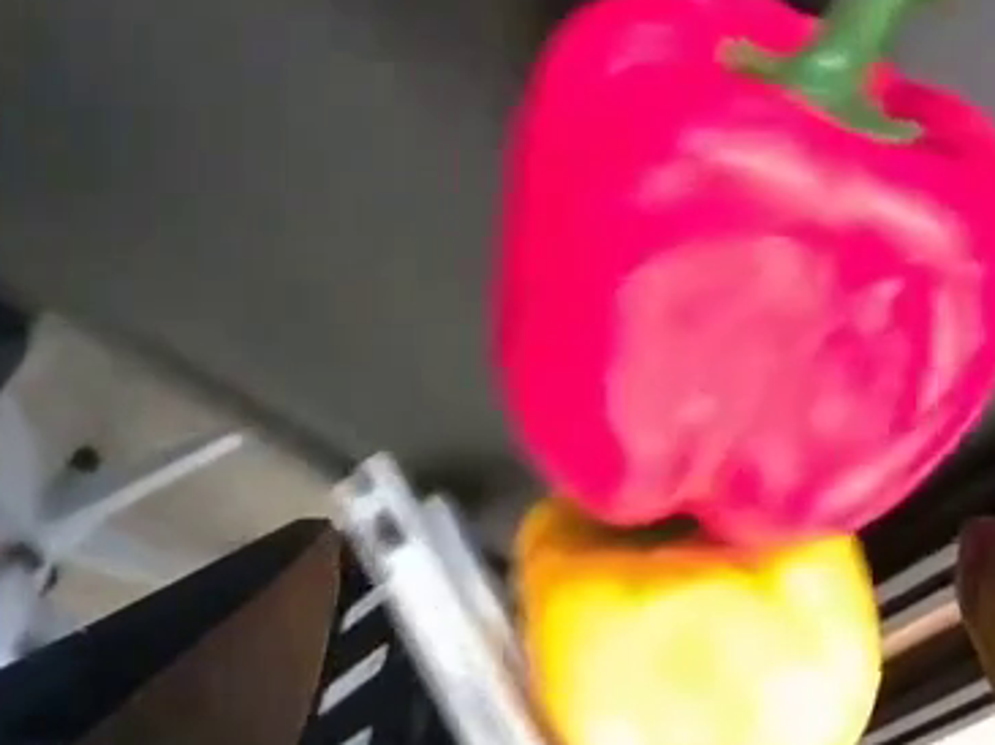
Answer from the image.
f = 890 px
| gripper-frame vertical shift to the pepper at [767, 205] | 4.1 cm up |
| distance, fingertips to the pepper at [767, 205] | 4.9 cm |
